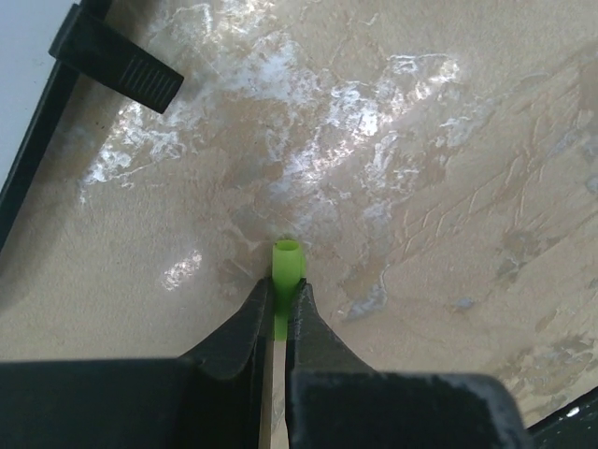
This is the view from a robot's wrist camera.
Please compare the surface at 580,311 and the surface at 362,59 and say which is nearer to the camera. Answer in a sentence.
=> In the comparison between the surface at 580,311 and the surface at 362,59, the closer to the camera is the surface at 362,59.
What's the distance from my viewpoint to the surface at 347,218? Answer in a sentence.
=> In camera coordinates, the surface at 347,218 has a depth of 6 inches.
How far does the camera sit from the surface at 533,40? Answer in a sentence.
=> In camera coordinates, the surface at 533,40 has a depth of 5 inches.
How far off is the surface at 223,274 from whoever took this picture? Answer in a sentence.
=> Along the camera's viewing axis, the surface at 223,274 is 6 inches out.
So how far is the surface at 442,292 from the surface at 580,311? Answer in a sentence.
=> Taking depth into account, the surface at 442,292 and the surface at 580,311 are 3 inches apart.
